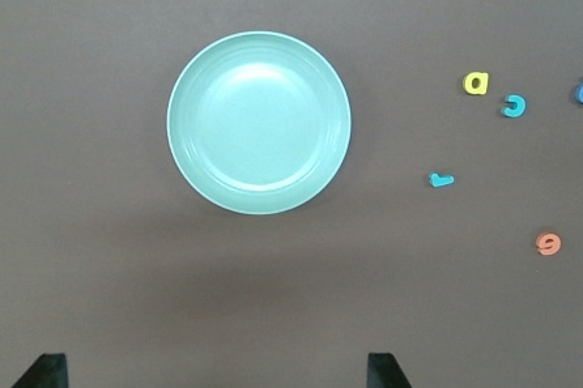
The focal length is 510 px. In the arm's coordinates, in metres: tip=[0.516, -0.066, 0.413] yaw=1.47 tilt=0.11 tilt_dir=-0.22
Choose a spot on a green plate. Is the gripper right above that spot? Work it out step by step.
Green plate: at (260, 123)
Where the gripper would land: (246, 156)
Gap right in the picture ~ 0.015 m
Gap up in the picture ~ 0.037 m
Picture right, in the arm's axes = (cos(yaw), sin(yaw)) = (cos(1.47), sin(1.47)) = (0.101, 0.995)
Picture up, in the arm's axes = (-sin(yaw), cos(yaw)) = (-0.995, 0.101)
Move = gap right * picture right + gap up * picture up = 0.015 * (0.101, 0.995) + 0.037 * (-0.995, 0.101) = (-0.035, 0.019) m
Target = tip + move = (0.516, -0.066) + (-0.035, 0.019) = (0.481, -0.047) m
Length of the move = sqrt((-0.035)**2 + 0.019**2) = 0.040 m
Lined up (within 0.02 m)? 0.040 >= 0.02, so no
